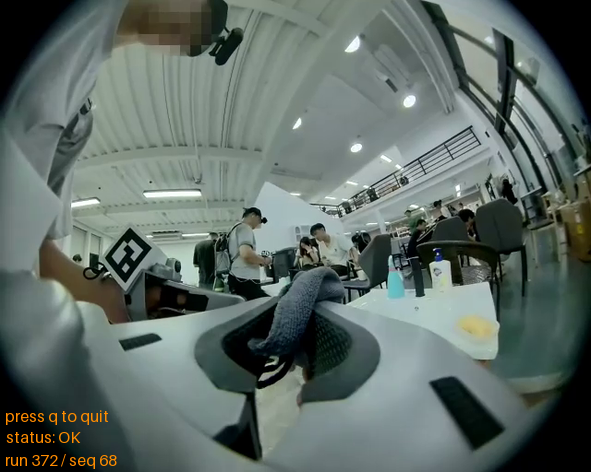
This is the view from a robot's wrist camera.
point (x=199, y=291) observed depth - 13.7 centimeters.
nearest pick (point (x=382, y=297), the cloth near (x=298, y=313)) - The cloth near (x=298, y=313).
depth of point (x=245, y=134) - 177.8 centimeters.
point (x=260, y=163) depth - 227.5 centimeters.
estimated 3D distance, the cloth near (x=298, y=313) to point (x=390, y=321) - 5.3 centimeters.
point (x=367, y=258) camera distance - 102.1 centimeters.
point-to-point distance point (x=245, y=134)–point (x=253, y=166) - 79.2 centimeters.
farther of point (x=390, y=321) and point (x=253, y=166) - Point (x=253, y=166).
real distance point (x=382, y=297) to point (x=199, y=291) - 78.2 centimeters.
